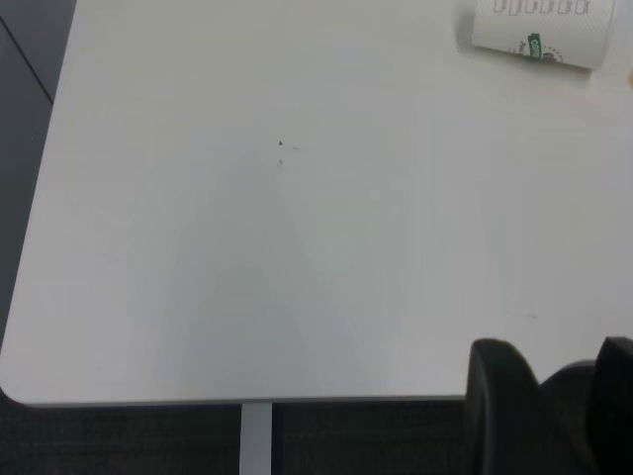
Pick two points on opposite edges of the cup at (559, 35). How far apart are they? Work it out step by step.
Actual size ≈ 12.3 cm
Edge pixels: (472, 35), (608, 35)
Apparent size = 608 − 472 = 136 px
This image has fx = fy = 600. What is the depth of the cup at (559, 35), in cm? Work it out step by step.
Distance = focal length × actual size / apparent size = 600 × 12.3 / 136 = 54.3 cm
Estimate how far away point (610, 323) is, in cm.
48.1
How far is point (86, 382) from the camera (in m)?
0.466
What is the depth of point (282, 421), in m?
1.227
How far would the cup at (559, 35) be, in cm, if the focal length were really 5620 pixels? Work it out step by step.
Distance = focal length × actual size / apparent size = 5620 × 12.3 / 136 = 508.3 cm
